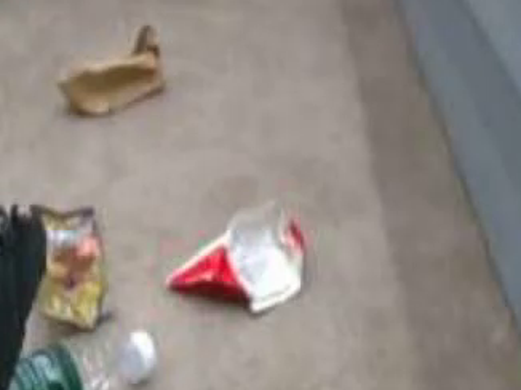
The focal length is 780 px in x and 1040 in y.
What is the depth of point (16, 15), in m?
1.444
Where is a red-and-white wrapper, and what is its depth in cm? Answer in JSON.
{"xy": [243, 256], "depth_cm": 85.2}
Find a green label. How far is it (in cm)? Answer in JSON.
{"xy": [69, 386], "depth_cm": 63.4}
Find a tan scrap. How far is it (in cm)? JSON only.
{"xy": [111, 80], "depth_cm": 117.2}
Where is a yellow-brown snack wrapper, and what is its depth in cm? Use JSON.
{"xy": [72, 266], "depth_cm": 84.6}
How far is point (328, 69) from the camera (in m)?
1.380
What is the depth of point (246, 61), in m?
1.370
